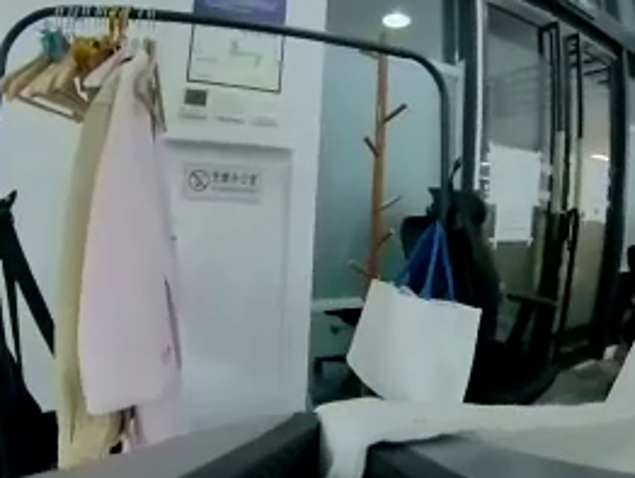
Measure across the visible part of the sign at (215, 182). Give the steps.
Actual size ≈ 25.9 cm
Edges: (182, 181), (262, 184)
Size in pixels = sqrt((262 - 182)^2 + (184 - 181)^2) = 80 px
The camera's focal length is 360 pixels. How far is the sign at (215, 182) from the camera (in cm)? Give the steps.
Distance = focal length * actual size / size in pixels = 360 * 25.9 / 80 = 116.5 cm
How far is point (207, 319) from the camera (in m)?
1.172
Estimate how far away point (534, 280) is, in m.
2.169
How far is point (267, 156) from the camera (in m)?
1.191
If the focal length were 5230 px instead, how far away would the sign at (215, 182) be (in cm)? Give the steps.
Distance = focal length * actual size / size in pixels = 5230 * 25.9 / 80 = 1693.2 cm
